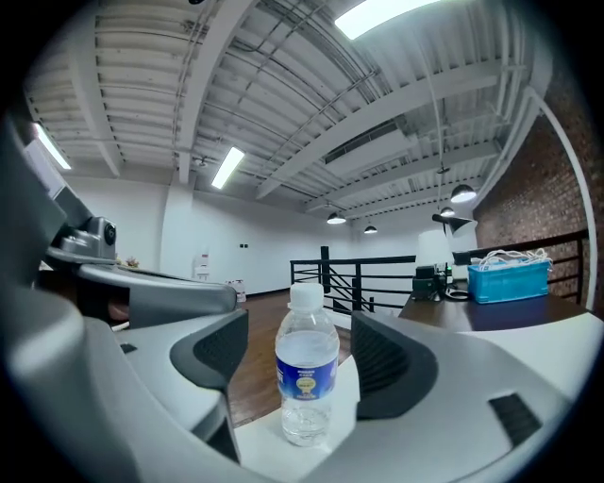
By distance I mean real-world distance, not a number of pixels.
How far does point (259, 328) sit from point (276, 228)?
2522mm

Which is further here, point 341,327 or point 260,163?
point 260,163

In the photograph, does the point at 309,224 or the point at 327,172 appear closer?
the point at 327,172

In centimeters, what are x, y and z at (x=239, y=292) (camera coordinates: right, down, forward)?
(-132.6, 110.8, 283.4)

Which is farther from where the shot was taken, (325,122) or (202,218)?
(202,218)

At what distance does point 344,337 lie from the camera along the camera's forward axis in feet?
5.401

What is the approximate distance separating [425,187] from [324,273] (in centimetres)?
371.3

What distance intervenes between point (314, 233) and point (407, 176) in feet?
9.775

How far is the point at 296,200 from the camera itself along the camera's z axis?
4.219m

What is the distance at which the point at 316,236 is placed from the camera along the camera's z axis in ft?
15.077

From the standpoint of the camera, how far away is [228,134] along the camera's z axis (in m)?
1.715

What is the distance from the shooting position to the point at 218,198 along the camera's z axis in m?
2.850

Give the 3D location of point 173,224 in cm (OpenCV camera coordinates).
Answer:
(-249.6, -34.1, 223.2)

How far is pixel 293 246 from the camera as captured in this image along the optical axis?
4032 mm

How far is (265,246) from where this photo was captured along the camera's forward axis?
350.0cm

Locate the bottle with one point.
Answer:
[307, 373]

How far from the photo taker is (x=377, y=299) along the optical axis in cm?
445.1

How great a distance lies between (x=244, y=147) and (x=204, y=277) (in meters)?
2.476
